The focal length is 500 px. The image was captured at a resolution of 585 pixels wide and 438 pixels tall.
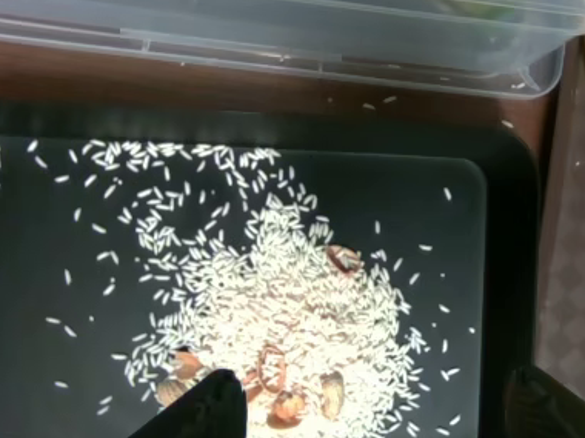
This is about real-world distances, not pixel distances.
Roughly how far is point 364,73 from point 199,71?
80 millimetres

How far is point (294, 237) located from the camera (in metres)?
0.247

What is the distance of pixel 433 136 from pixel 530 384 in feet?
0.547

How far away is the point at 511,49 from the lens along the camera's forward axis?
0.674 ft

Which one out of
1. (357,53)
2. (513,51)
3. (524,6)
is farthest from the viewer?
(357,53)

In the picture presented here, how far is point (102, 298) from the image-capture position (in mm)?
252

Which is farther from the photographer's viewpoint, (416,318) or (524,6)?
(416,318)

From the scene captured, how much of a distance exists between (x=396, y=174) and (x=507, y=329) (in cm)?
9.3

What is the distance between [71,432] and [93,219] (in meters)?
0.101

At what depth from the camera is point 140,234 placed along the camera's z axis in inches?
9.89

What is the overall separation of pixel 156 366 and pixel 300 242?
0.090 metres

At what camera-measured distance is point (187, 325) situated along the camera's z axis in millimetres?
249

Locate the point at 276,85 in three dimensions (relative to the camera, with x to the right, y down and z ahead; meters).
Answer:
(-0.007, -0.065, 0.248)

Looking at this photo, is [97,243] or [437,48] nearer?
[437,48]

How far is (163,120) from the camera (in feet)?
0.784

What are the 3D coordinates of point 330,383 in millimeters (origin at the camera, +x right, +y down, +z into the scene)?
(19, 80, 243)

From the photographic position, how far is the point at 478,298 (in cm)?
24.2

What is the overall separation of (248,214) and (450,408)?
140mm

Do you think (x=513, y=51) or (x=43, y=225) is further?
(x=43, y=225)

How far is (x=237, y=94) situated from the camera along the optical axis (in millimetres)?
249

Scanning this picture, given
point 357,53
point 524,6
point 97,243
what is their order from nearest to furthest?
point 524,6
point 357,53
point 97,243

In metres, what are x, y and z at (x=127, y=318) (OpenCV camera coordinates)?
(-0.077, 0.047, 0.251)

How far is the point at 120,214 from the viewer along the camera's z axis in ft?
0.827
